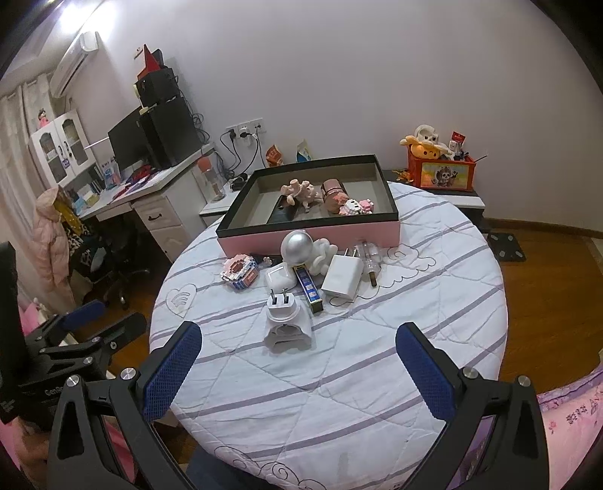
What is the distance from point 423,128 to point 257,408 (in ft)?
3.648

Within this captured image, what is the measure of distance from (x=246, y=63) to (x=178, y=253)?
1.162 metres

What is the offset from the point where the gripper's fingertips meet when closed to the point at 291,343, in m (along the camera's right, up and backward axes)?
(-0.008, -0.060, -0.123)

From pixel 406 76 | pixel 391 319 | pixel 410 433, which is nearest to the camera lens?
pixel 410 433

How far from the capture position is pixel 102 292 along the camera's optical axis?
1.613m

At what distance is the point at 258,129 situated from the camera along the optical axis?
3.864 ft

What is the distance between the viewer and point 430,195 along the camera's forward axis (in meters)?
0.394

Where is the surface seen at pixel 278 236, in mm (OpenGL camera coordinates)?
(-28, 32, -345)

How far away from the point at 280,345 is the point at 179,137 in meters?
1.276

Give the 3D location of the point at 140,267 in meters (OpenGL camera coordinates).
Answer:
(-1.353, -0.077, -1.667)

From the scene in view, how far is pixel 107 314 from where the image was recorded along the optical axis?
1.413 metres

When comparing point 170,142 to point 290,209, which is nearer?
point 290,209

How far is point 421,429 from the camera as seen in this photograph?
14.6cm

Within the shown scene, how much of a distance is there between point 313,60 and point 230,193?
871 mm

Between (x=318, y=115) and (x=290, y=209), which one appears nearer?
(x=290, y=209)

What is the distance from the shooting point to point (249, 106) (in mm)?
1087

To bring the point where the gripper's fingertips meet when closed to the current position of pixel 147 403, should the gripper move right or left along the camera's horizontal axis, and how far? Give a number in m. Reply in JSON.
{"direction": "left", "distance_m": 0.052}

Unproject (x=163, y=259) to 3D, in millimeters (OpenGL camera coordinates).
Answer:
(-1144, -12, -1757)

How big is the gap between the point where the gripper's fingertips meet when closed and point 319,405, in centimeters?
12.5

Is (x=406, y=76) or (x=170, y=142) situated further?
(x=170, y=142)

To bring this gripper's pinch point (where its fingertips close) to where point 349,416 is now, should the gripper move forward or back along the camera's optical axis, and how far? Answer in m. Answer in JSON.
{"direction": "forward", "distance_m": 0.047}

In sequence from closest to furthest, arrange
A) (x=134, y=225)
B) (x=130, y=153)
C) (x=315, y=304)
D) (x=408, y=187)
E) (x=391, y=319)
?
(x=391, y=319)
(x=315, y=304)
(x=408, y=187)
(x=130, y=153)
(x=134, y=225)

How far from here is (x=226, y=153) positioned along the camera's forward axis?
4.312 feet

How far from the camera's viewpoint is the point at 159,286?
1520 mm

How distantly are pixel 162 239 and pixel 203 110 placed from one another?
826 millimetres

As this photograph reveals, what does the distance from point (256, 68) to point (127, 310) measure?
1851 mm

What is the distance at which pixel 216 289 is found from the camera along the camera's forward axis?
341mm
